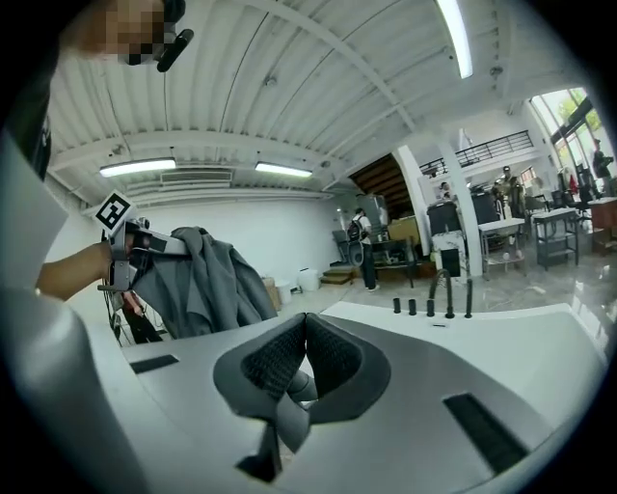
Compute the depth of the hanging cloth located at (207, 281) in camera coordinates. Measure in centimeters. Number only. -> 19.0
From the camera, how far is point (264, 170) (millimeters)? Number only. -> 2349
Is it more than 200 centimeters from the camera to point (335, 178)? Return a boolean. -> True
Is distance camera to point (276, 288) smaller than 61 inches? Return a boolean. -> False
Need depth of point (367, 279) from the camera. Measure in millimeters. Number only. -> 2613
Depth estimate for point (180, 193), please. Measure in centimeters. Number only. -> 208.7
